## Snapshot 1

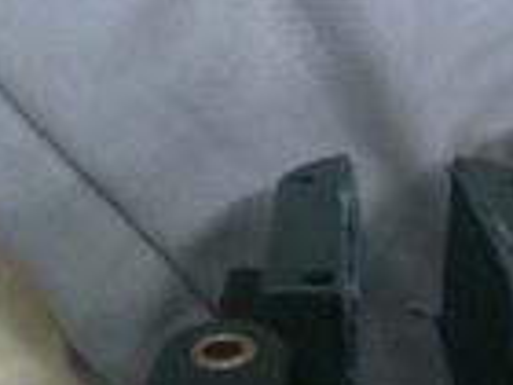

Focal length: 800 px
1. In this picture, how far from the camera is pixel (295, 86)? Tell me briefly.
From the viewpoint of this photo, pixel (295, 86) is 0.132 m away.
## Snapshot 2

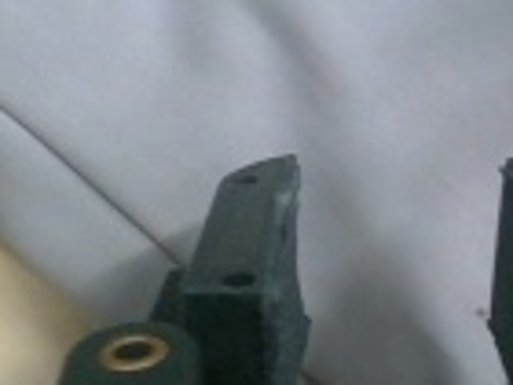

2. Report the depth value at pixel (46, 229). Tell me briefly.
The distance from the camera to pixel (46, 229) is 0.148 m.
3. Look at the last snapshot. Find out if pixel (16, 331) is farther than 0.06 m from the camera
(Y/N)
Y
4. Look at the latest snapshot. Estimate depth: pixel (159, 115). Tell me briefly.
From where the picture was taken, pixel (159, 115) is about 0.164 m away.
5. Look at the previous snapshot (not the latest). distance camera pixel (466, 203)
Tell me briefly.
The distance between the lens and pixel (466, 203) is 0.090 m.
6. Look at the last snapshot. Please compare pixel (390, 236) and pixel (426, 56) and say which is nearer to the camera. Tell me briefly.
Between pixel (426, 56) and pixel (390, 236), the nearer to the camera turns out to be pixel (390, 236).
